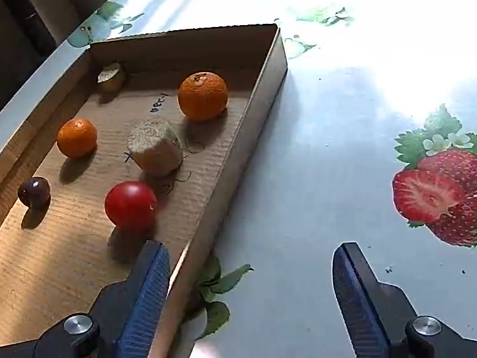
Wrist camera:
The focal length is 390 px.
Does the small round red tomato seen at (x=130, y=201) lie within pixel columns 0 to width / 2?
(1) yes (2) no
1
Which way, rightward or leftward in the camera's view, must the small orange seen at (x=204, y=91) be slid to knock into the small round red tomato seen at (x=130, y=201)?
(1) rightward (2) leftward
2
